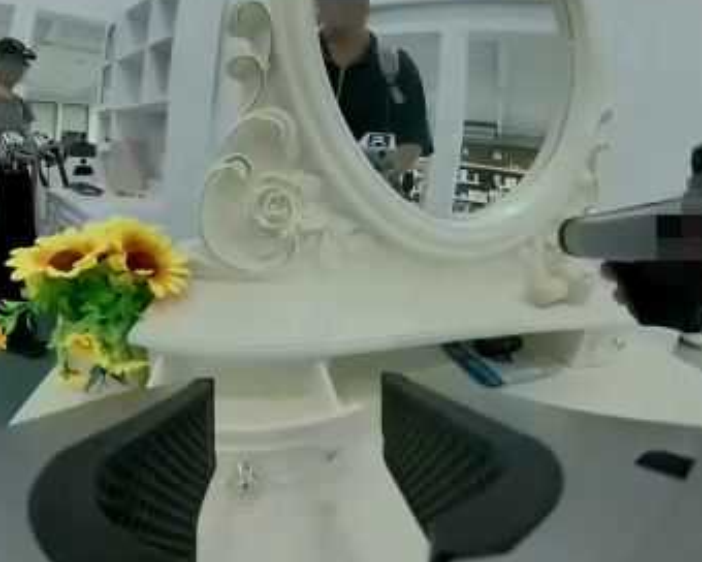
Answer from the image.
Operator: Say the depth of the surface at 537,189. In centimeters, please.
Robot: Roughly 45.7 centimeters from the viewpoint.
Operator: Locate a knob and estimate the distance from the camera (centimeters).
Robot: 244,480, 21.6 centimeters
